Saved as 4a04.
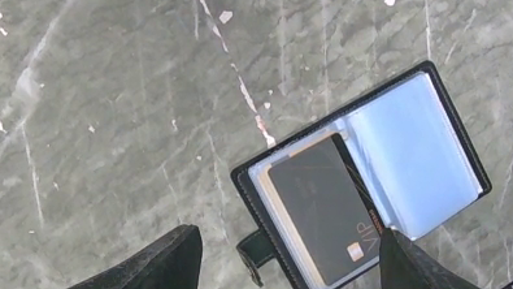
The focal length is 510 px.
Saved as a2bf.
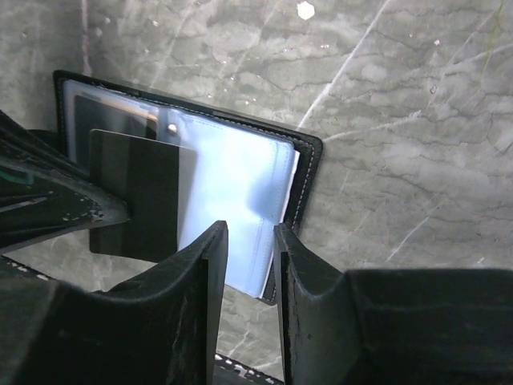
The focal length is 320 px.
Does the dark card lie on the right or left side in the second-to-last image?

right

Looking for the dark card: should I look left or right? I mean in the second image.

left

